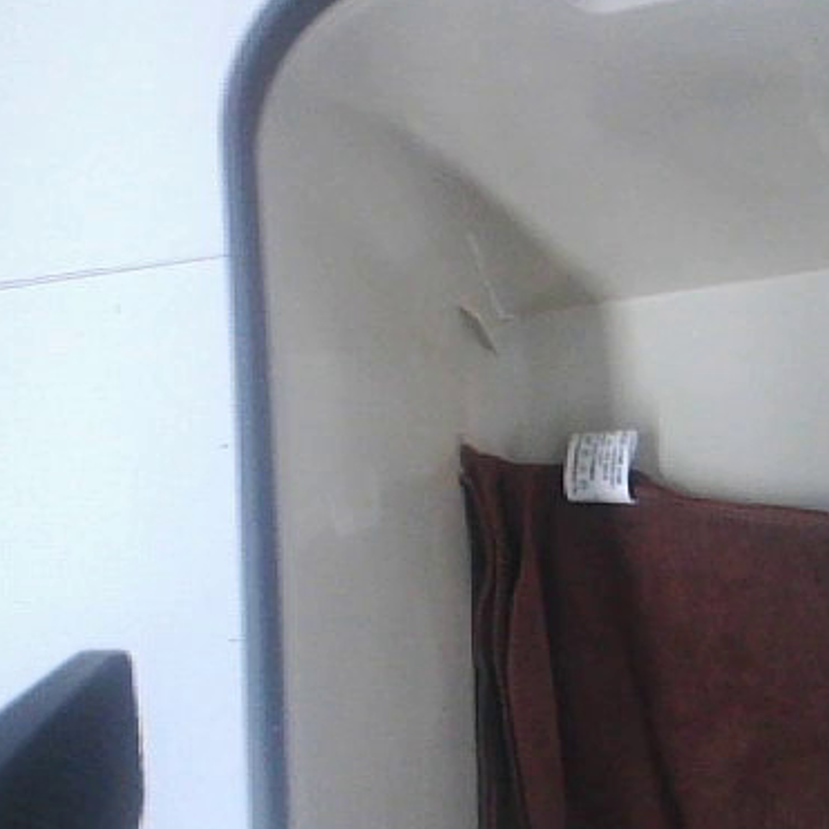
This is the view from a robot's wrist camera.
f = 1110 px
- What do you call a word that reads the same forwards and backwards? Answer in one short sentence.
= It is called a palindrome.
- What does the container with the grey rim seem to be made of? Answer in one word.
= Plastic
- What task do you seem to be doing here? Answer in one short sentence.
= I seem to be moving a brown cloth into or out of a bin.
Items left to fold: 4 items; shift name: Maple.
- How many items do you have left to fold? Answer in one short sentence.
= I have 4 items left to fold.
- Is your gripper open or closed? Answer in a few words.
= Can't tell; only one finger shows.
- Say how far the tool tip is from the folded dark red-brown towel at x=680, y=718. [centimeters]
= 27.4
